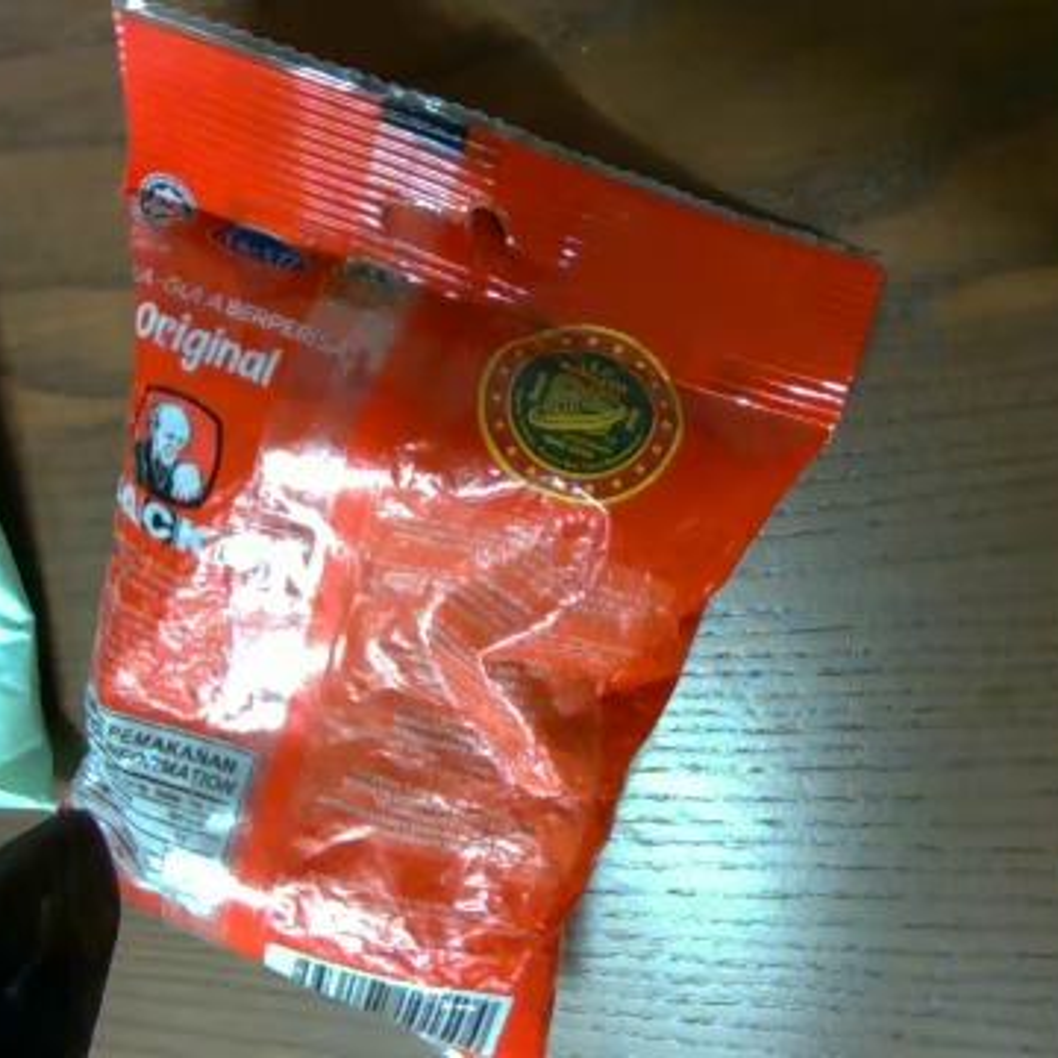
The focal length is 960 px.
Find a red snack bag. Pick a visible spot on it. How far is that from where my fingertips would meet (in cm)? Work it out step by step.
Where the fingertips would meet: pixel (571, 875), depth ~ 9.5 cm
Red snack bag: pixel (501, 362), depth ~ 13.6 cm
Ahead = object depth - fingertip depth = 13.6 - 9.5 = 4.1 cm
Right of the fingertips ~ -1.0 cm
Down from the fingertips ~ -5.8 cm
Total distance = sqrt(ahead**2 + right**2 + down**2) = sqrt(4.1**2 + (-1.0)**2 + (-5.8)**2) = 7.2 cm
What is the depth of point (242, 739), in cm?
15.3
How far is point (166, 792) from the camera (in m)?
0.157
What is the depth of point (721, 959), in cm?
18.5
